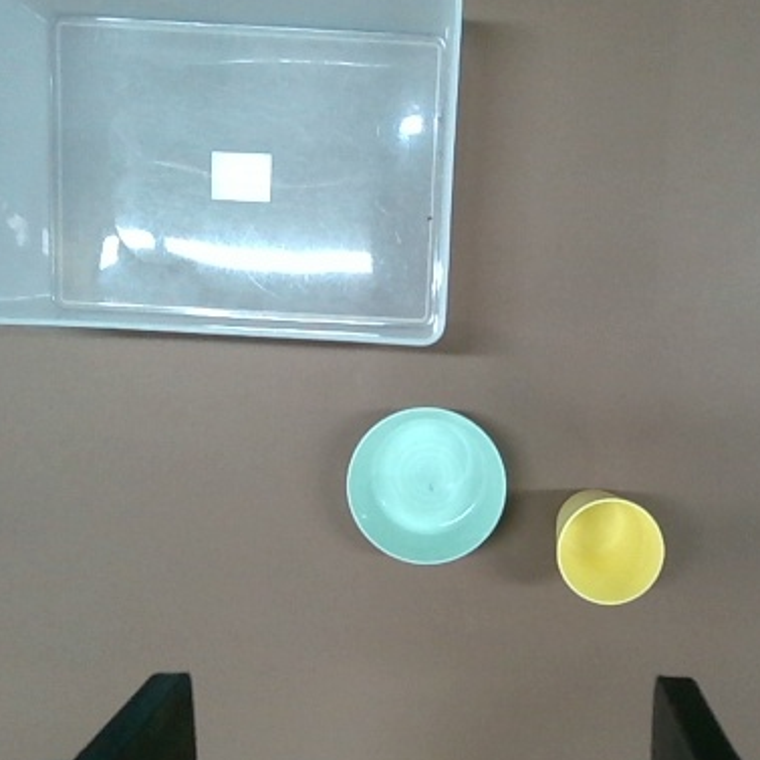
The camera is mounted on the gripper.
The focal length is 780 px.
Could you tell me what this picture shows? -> A teal bowl and a yellow cup sit on a plain brownish surface near a large clear bin, with two dark gripper fingers at the bottom edge.
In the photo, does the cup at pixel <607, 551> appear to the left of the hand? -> no
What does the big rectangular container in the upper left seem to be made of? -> Clear plastic
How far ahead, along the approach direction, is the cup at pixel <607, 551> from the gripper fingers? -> The cup at pixel <607, 551> is 16.9 in ahead.
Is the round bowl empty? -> Yes, it's empty.
